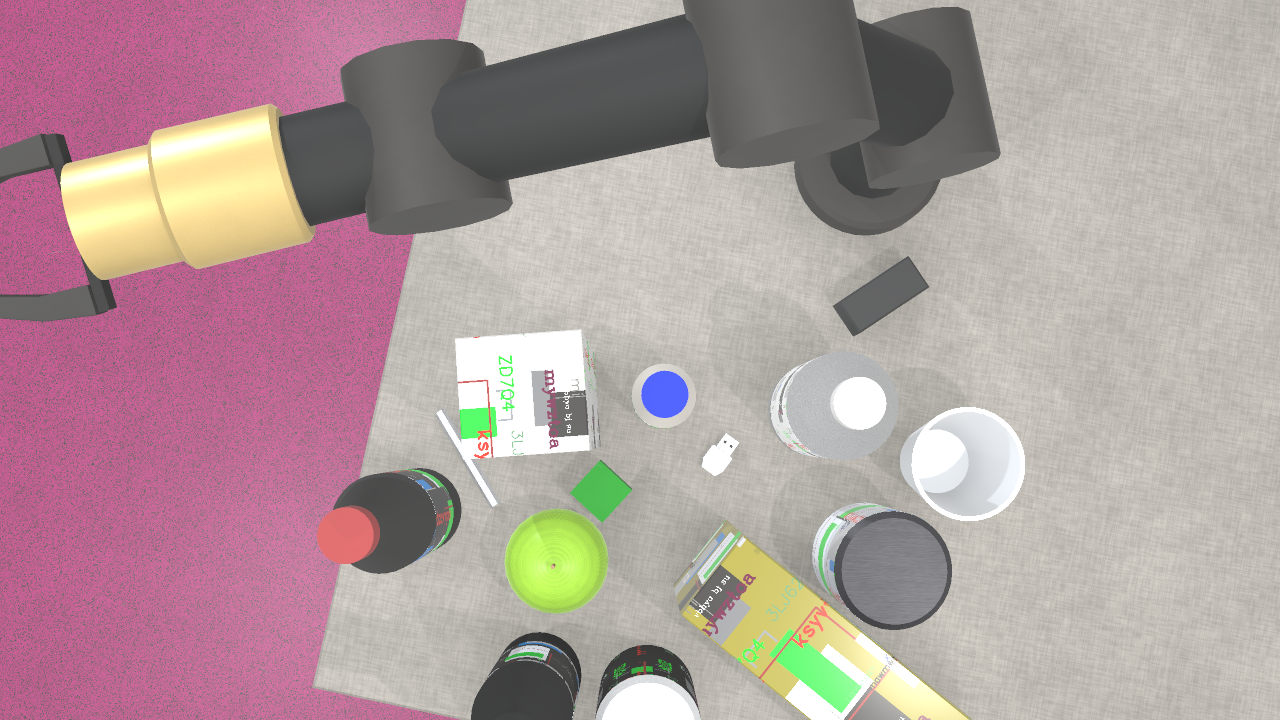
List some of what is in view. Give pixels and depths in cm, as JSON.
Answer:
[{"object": "block", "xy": [881, 296], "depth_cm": 89.2}, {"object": "bottle", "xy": [834, 407], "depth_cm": 73.0}]

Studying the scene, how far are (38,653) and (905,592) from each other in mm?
1186

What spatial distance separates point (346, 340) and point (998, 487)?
94.7 cm

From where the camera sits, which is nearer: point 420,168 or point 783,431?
point 420,168

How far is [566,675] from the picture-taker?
2.661ft

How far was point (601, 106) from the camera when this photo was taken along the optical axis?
60.4 cm

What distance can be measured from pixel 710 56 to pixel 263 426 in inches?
44.52

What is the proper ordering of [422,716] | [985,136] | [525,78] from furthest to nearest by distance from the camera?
[422,716] → [985,136] → [525,78]

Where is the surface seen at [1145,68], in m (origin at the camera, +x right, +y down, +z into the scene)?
(0.367, -0.211, 0.931)

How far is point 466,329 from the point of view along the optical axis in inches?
36.16

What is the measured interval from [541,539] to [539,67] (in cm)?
34.6

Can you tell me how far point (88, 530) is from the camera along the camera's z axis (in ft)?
5.118

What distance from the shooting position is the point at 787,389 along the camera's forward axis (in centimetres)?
81.2

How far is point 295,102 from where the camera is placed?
5.222ft

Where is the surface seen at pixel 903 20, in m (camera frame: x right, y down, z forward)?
(0.146, -0.188, 0.709)

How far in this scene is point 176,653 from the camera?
1.552 meters

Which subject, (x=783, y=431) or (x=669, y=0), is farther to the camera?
(x=669, y=0)

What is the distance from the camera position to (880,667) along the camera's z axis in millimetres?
755
